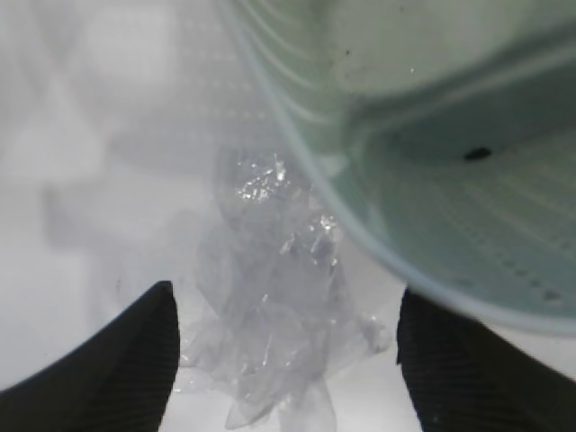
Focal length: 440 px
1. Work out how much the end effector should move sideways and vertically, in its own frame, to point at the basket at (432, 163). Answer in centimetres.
Go 4.7 centimetres right and 2.5 centimetres up.
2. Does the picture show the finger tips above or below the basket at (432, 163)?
In the picture, the finger tips are below the basket at (432, 163).
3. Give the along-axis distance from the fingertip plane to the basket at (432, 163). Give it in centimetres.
The basket at (432, 163): 3.2 centimetres.
